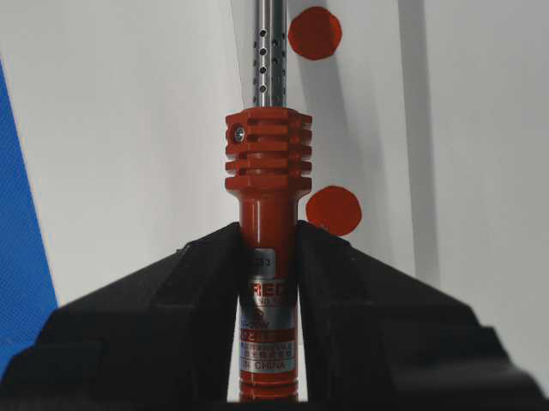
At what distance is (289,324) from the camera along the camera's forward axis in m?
0.149

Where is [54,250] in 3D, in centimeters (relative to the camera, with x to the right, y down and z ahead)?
(-8.5, 1.4, 21.8)

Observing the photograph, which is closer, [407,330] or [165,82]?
[407,330]

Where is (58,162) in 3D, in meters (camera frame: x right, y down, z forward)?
(-0.080, -0.019, 0.209)

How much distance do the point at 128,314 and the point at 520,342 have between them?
0.194m

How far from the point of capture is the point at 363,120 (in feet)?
0.613

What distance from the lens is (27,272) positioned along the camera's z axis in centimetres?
22.7

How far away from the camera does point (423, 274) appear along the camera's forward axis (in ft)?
0.722

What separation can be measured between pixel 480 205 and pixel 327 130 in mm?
72

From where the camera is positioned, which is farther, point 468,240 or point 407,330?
point 468,240

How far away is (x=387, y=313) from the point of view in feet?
0.269

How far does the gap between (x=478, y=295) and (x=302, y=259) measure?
117mm

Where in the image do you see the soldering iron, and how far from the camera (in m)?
[267,256], 0.148 m

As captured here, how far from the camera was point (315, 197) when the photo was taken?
0.191 meters

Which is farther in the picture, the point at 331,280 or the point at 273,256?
the point at 273,256

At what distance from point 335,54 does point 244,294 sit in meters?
0.085

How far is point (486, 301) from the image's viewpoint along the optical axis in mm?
223

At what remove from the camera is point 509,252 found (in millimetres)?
219
